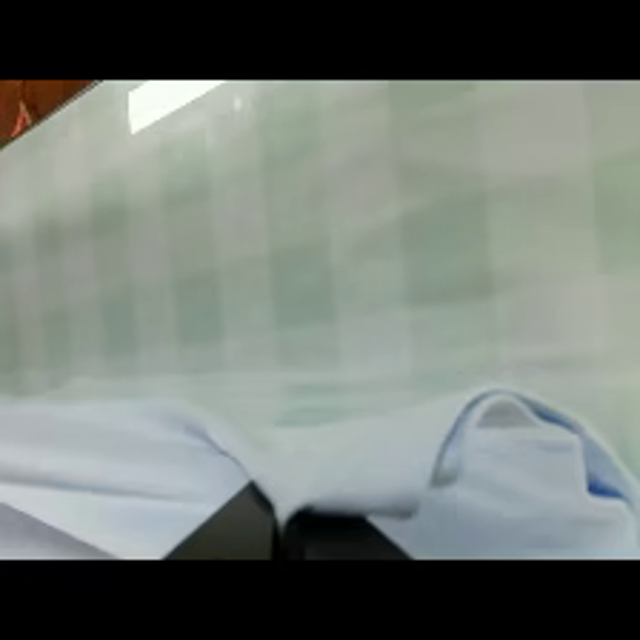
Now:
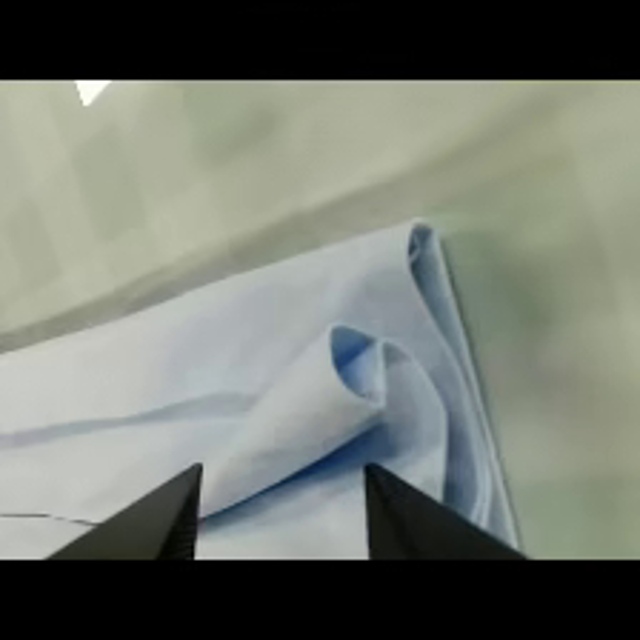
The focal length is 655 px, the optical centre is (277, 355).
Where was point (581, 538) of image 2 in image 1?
out of view
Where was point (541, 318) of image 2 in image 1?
out of view
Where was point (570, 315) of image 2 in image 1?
out of view
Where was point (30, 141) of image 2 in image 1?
[212, 222]
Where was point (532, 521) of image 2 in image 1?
out of view
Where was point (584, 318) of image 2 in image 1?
out of view
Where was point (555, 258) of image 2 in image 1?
out of view
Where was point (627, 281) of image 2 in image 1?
out of view
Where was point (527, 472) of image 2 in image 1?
out of view
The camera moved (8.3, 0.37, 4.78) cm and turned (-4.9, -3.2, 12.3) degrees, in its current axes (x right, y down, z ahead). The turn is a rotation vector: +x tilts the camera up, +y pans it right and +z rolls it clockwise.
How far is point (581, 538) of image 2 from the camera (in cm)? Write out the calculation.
In image 1: out of view, so can't triangulate
Estimated depth ≈ 17.3 cm
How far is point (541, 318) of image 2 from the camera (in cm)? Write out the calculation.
In image 1: out of view, so can't triangulate
Estimated depth ≈ 16.7 cm
